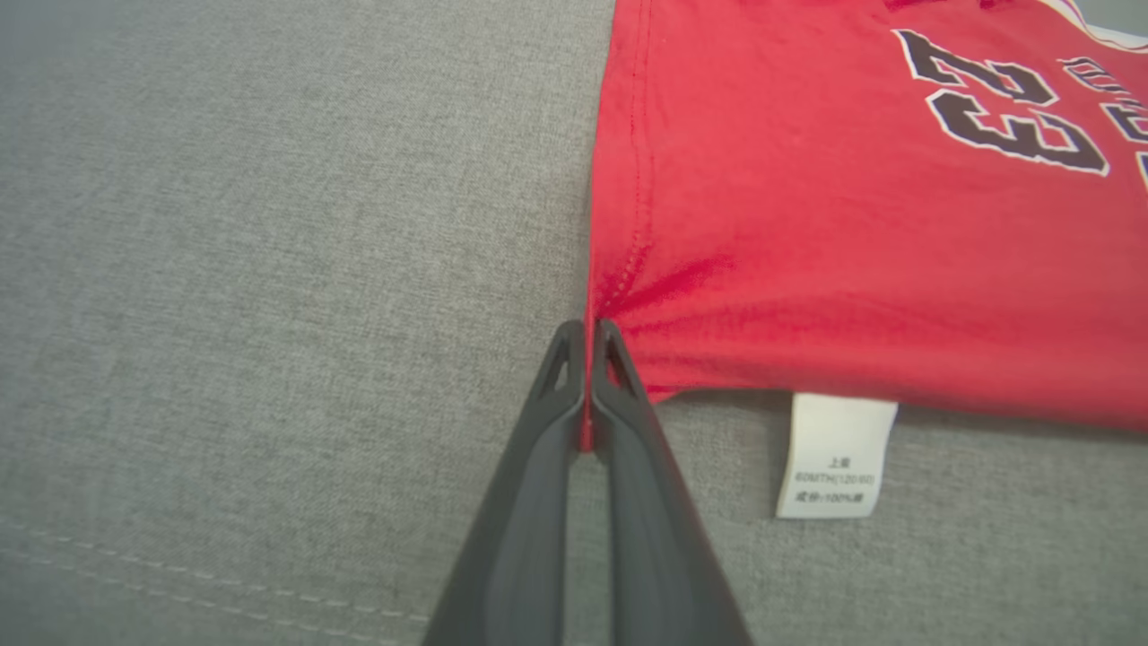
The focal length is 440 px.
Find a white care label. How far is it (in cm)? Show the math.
Location: (834, 453)
Opposite edges: (828, 519), (846, 397)
Size in the image = sqrt((846 - 828)^2 + (519 - 397)^2) = 123 px
Physical size: about 3.1 cm
Distance = focal length * physical size / size in the image = 440 * 3.1 / 123 = 11.1 cm
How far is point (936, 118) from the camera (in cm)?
18.4
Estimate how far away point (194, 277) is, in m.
0.118
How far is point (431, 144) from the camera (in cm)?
14.8
